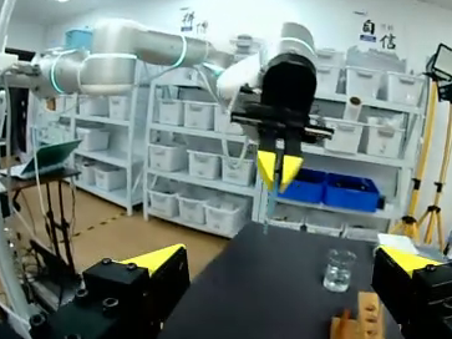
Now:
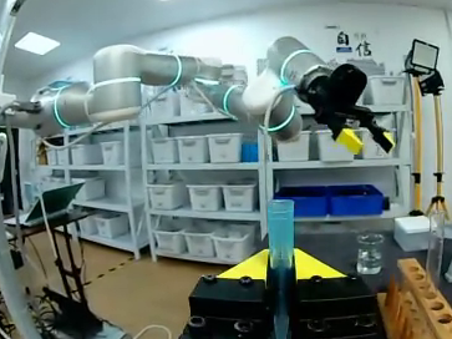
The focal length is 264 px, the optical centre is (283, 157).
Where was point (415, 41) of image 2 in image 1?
[441, 45]
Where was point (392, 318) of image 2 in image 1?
out of view
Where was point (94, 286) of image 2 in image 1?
[82, 237]
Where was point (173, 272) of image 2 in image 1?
[160, 233]
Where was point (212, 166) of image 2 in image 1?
[214, 135]
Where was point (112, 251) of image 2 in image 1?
[106, 204]
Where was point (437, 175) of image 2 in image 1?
[438, 184]
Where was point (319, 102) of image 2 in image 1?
moved
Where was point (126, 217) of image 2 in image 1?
[124, 172]
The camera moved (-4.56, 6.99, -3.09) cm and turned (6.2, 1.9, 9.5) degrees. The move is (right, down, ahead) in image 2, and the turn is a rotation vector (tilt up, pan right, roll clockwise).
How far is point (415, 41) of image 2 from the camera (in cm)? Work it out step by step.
In image 1: (441, 45)
Lens distortion: too large to triangulate
Depth by eye ≈ 157.1 cm
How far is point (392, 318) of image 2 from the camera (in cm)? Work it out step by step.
In image 1: out of view, so can't triangulate
Depth by eye ≈ 33.1 cm
